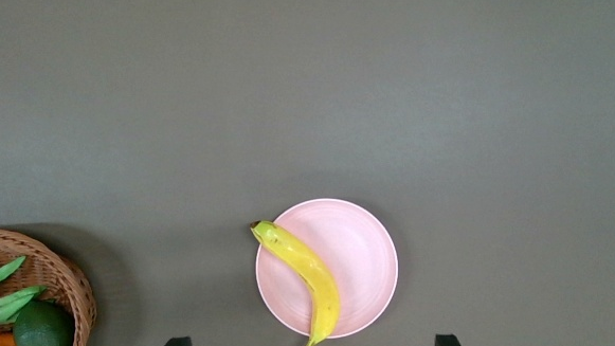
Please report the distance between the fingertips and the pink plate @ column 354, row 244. 42.5 cm.
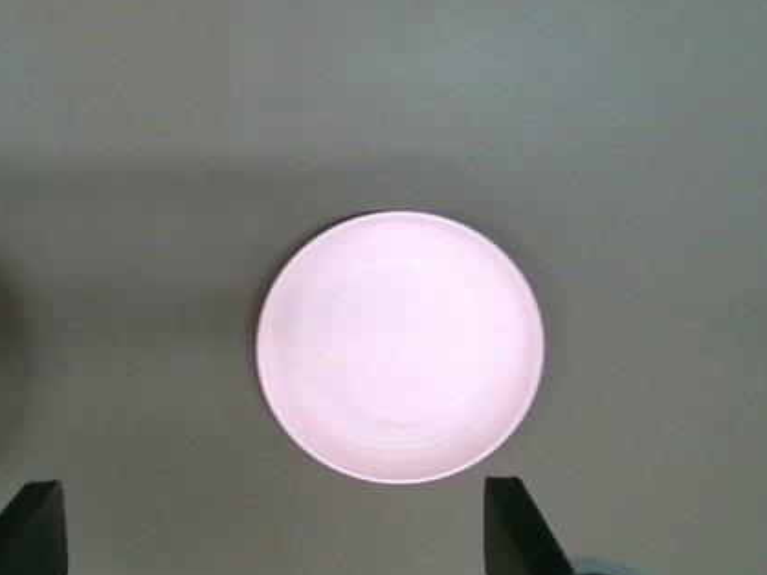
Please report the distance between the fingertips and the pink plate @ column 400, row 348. 35.9 cm.
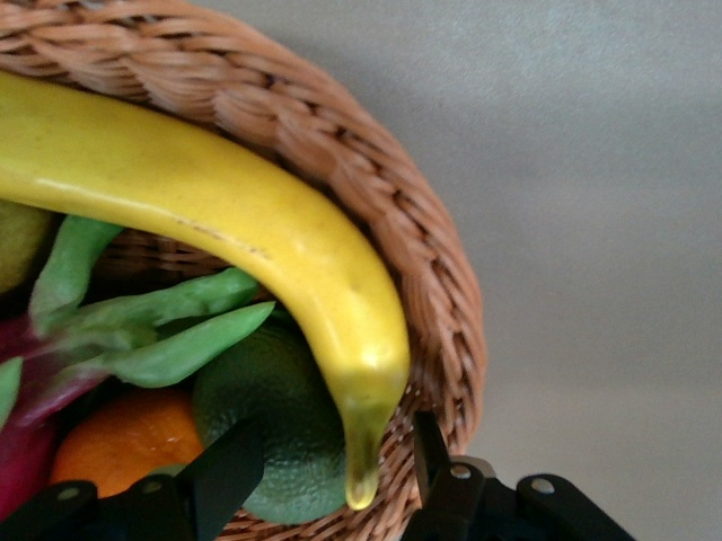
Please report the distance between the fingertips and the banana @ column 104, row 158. 11.9 cm.
